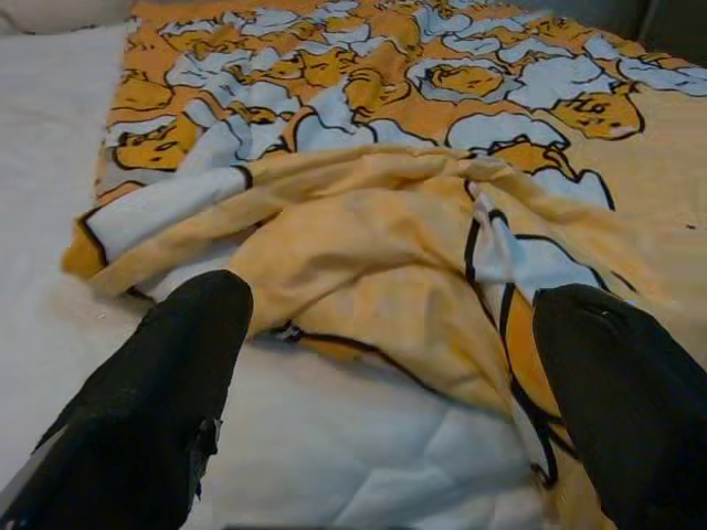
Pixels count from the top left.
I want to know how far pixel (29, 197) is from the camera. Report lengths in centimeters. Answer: The depth is 49.2 centimeters.
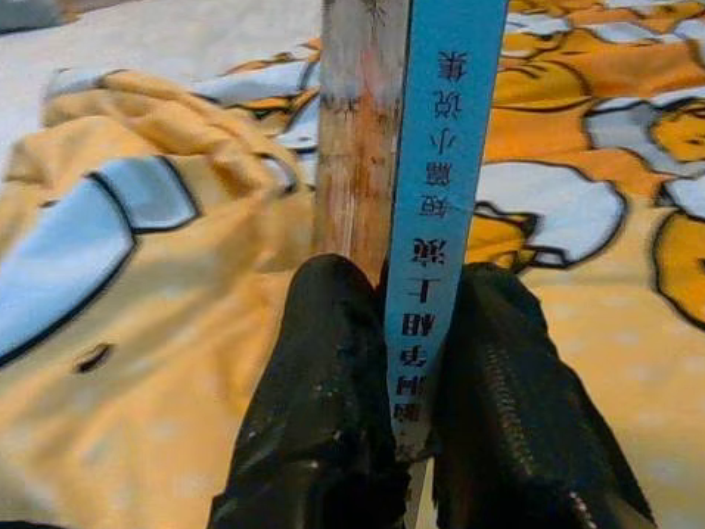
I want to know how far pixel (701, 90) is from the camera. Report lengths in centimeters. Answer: The depth is 53.3 centimeters.
